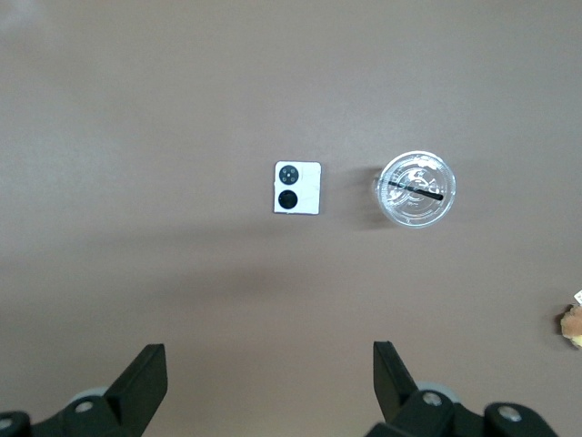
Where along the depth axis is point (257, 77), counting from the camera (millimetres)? approx. 574 mm
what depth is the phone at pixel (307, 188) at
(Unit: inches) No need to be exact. approx. 23 in
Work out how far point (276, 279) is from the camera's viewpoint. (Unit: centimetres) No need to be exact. approx. 62 cm
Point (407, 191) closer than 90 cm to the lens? yes
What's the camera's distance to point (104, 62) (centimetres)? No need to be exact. approx. 58 cm
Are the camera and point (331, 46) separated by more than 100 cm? no
